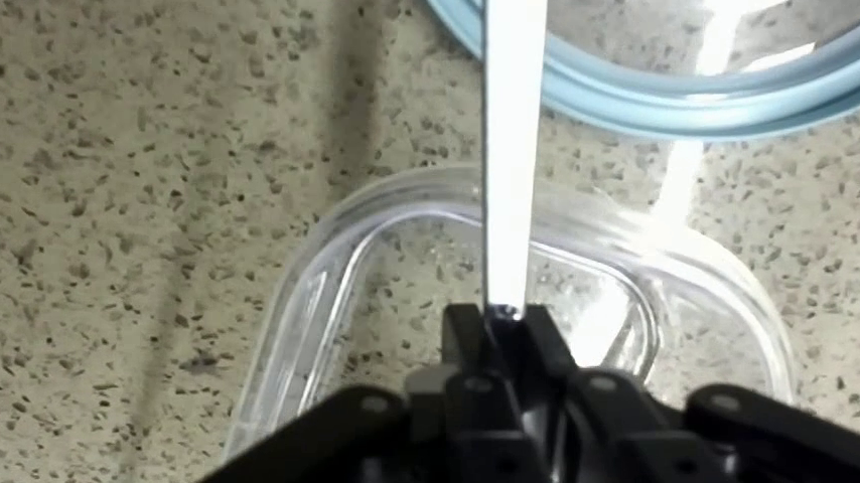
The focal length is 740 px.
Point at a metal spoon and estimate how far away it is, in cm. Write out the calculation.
Position in the image: (516, 128)
Edge pixels: (482, 120), (538, 121)
Span in the image = sqrt((538 - 482)^2 + (121 - 120)^2) = 56 px
True span ≈ 1.1 cm
Depth = focal length * true span / span in the image = 740 * 1.1 / 56 = 14.5 cm
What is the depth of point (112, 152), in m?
0.23
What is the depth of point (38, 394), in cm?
24.9
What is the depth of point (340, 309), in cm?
23.5
